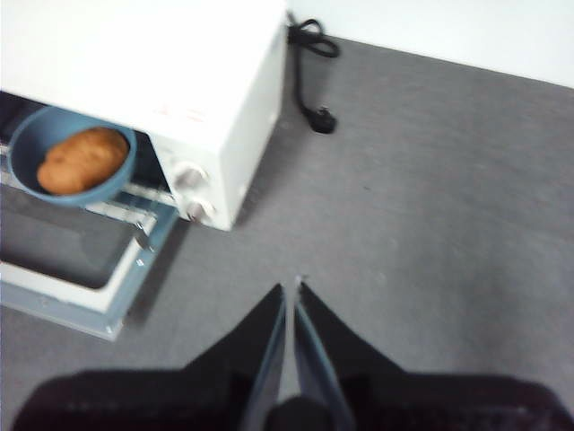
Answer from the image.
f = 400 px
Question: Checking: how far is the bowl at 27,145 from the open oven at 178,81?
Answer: 18.1 centimeters

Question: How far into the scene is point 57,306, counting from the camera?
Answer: 43.1 centimeters

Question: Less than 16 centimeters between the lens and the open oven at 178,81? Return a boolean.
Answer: false

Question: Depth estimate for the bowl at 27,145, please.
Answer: 41.3 centimeters

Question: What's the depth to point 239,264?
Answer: 51.2 centimeters

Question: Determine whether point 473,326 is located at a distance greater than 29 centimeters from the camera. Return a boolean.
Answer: true

